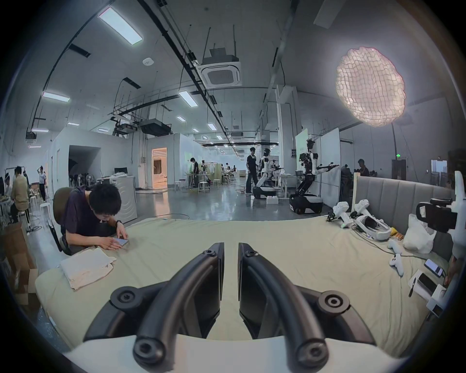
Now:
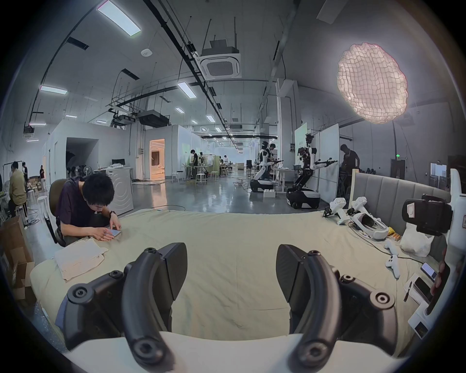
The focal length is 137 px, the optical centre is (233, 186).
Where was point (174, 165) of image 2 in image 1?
[177, 173]
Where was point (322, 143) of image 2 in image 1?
[323, 148]
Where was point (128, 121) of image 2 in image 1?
[130, 130]
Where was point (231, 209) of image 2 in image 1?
[234, 216]
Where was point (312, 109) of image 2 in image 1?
[312, 114]
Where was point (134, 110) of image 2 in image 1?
[136, 119]
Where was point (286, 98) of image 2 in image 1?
[286, 104]
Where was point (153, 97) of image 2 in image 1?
[154, 106]
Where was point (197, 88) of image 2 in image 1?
[198, 97]
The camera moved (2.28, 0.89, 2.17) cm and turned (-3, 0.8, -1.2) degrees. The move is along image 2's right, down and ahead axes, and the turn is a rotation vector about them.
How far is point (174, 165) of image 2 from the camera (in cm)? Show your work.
In image 1: (177, 173)
Lens distortion: small
Corrected for the turn = (177, 173) rotated by (3, -0.8, 1.2) degrees = (175, 164)
Shift in x = 175 - 174 = 1 px, too small to triangulate
Estimated depth: about 644.5 cm
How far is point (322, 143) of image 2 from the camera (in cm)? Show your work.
In image 1: (323, 148)
Lens distortion: too large to triangulate
Estimated depth: about 285.8 cm
